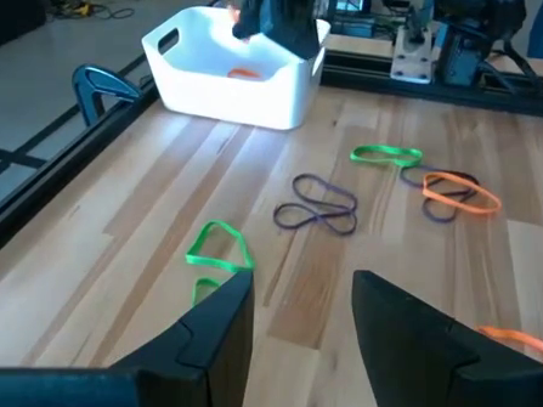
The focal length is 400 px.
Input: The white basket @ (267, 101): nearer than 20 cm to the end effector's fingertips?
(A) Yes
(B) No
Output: B
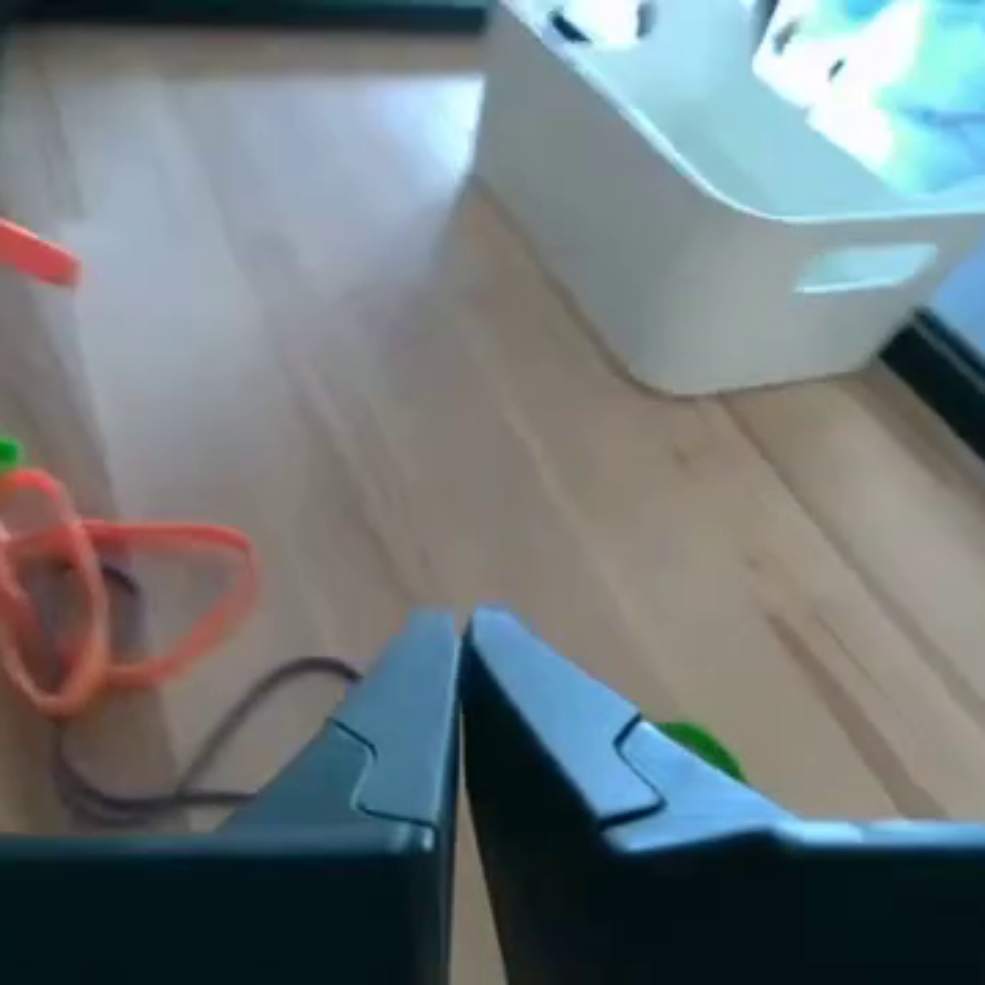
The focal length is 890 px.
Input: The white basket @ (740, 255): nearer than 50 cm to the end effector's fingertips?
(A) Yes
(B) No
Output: A
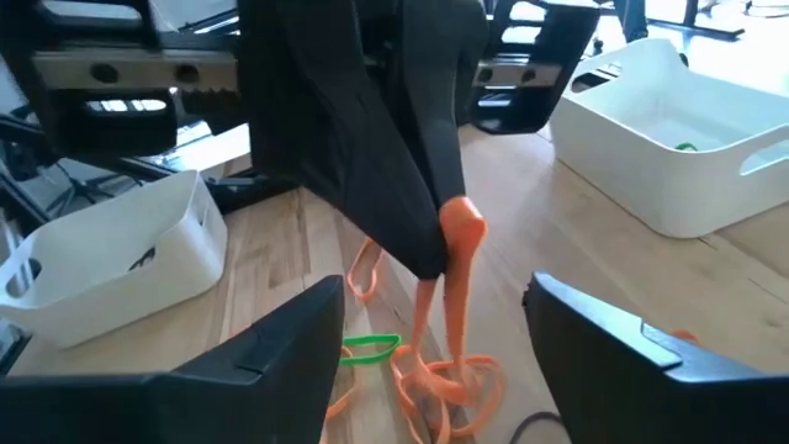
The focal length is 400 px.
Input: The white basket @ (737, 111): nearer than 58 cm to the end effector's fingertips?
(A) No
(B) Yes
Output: B
